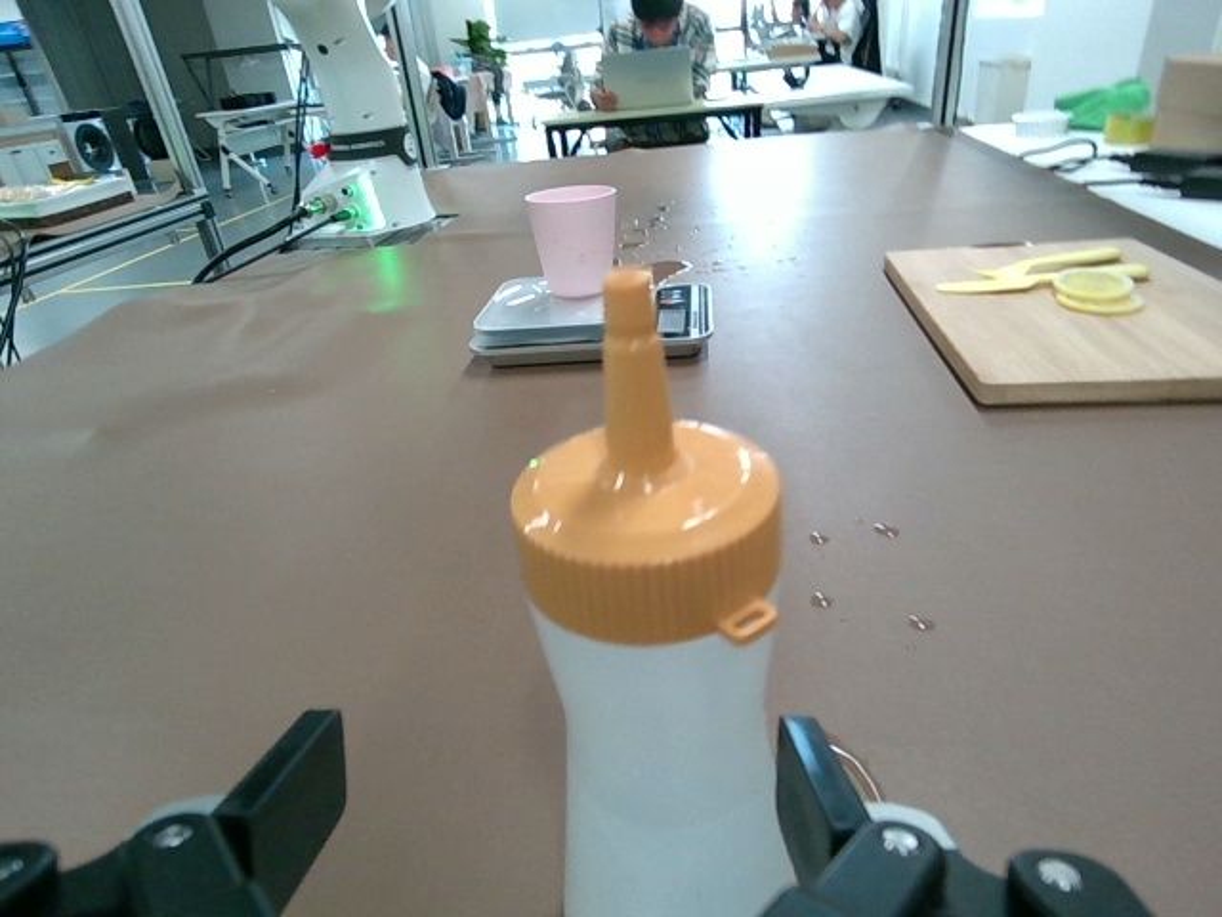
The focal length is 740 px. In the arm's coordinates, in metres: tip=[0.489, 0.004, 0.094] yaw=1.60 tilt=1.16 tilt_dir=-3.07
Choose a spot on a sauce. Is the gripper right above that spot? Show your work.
Sauce: at (648, 554)
Spot straight below the gripper: (567, 730)
Error right in the picture ≈ 0.022 m
Error up in the picture ≈ -0.013 m, ignoring height (the point only appears above the landing spot because of the viewpoint)
Picture right, in the arm's axes = (cos(yaw), sin(yaw)) = (cos(1.60), sin(1.60)) = (-0.029, 1.000)
Picture up, in the arm's axes = (-sin(yaw), cos(yaw)) = (-1.000, -0.029)
Move = error right × picture right + error up × picture up = 0.022 × (-0.029, 1.000) + (-0.013) × (-1.000, -0.029) = (0.012, 0.022) m
New position = tip + move = (0.489, 0.004) + (0.012, 0.022) = (0.501, 0.026) m
Distance to move = √(0.012² + 0.022²) = 0.025 m
Lined up (within 0.02 m)? 0.025 ≥ 0.02, so no
